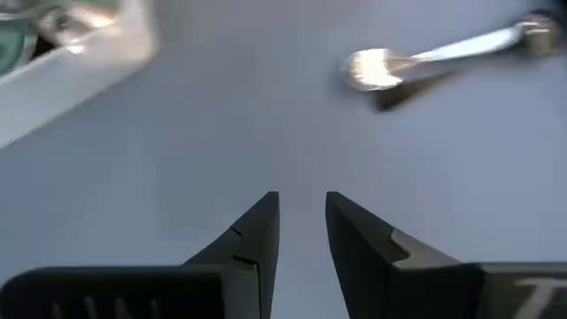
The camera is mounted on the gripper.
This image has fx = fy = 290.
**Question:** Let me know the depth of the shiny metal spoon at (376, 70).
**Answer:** ~20.6 centimetres

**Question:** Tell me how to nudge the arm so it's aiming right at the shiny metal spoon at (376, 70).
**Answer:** Right: 5.7 centimetres; up: 4.4 centimetres

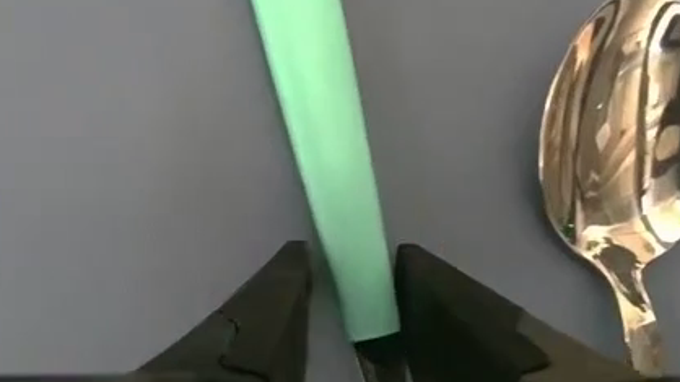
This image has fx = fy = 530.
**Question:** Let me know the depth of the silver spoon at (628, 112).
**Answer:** ~10.1 centimetres

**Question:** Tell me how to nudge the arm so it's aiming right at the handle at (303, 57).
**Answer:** Left: 1.1 centimetres; up: 4.3 centimetres

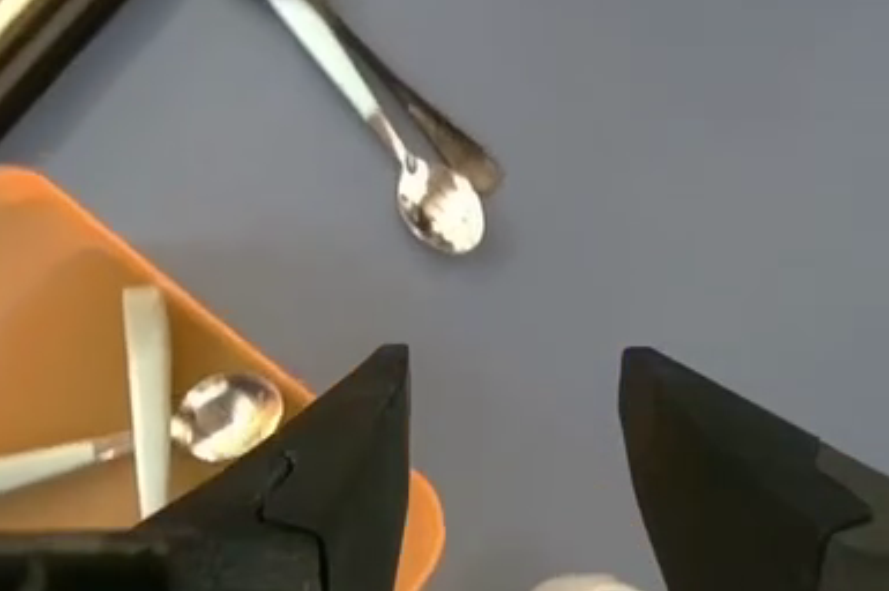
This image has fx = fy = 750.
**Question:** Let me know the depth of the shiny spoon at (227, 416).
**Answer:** ~27.2 centimetres

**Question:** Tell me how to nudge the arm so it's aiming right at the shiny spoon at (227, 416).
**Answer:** Left: 9.3 centimetres; down: 9.5 centimetres

